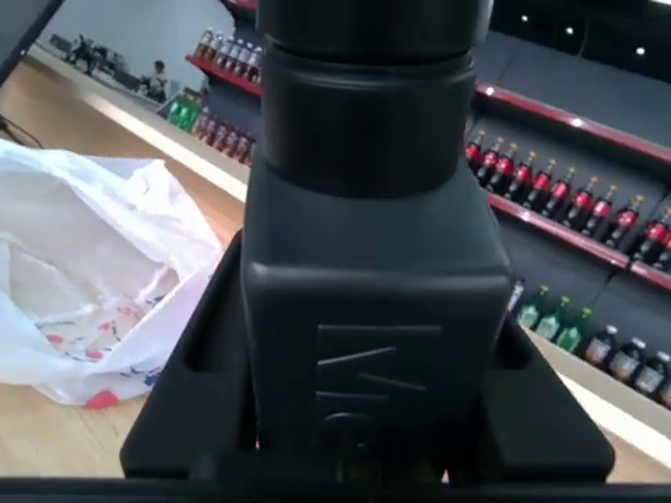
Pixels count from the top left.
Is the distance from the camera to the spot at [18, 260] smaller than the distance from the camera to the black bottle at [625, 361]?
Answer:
Yep.
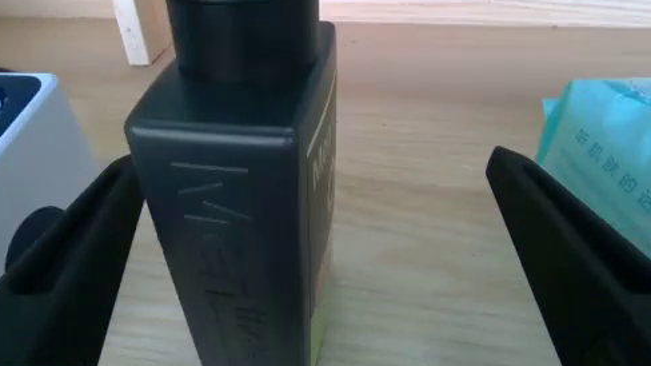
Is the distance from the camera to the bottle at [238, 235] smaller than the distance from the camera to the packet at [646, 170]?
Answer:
Yep.
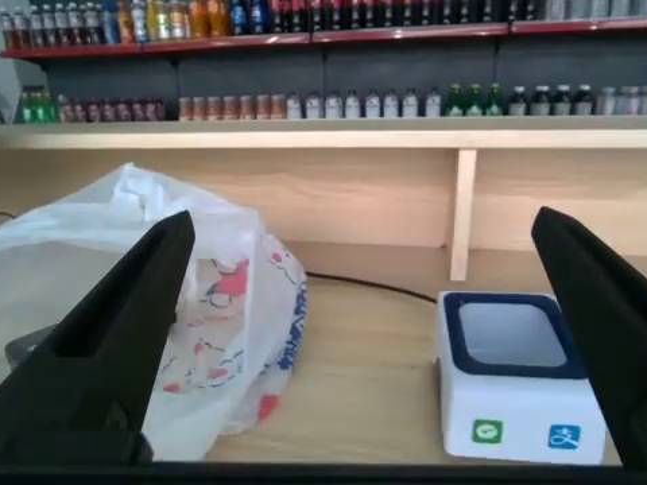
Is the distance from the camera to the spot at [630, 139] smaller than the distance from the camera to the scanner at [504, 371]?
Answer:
Nope.
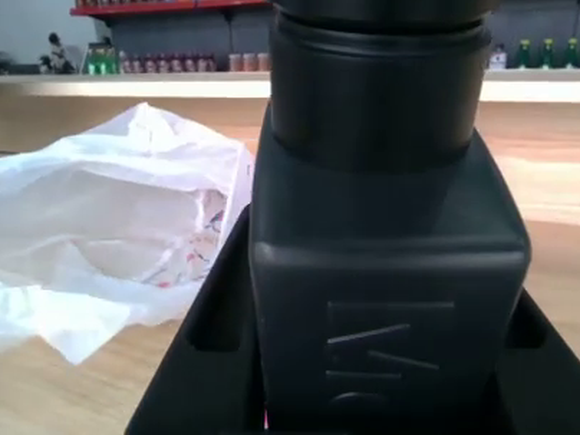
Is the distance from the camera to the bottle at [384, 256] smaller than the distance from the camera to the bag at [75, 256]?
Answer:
Yep.
